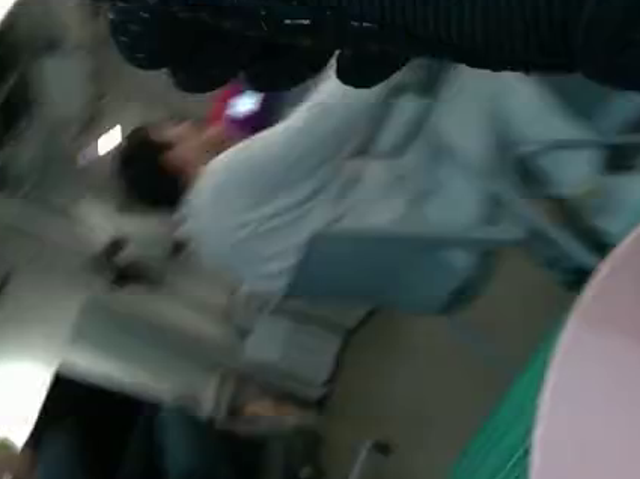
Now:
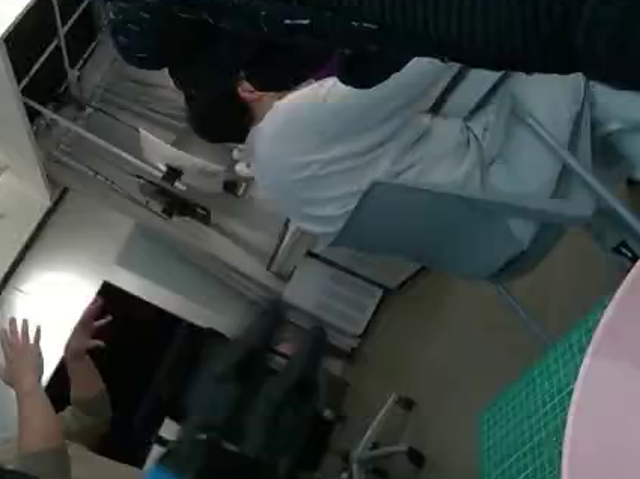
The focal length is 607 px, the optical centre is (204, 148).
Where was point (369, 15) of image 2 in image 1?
on the gripper
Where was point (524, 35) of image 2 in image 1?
on the gripper
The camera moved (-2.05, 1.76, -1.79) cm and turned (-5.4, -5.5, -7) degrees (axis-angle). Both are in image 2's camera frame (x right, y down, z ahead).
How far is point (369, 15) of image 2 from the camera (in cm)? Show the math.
In image 1: it moves with the camera, so can't triangulate
Depth by eye ≈ 7.8 cm
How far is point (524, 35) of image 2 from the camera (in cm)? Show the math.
In image 1: it moves with the camera, so can't triangulate
Depth by eye ≈ 7.2 cm
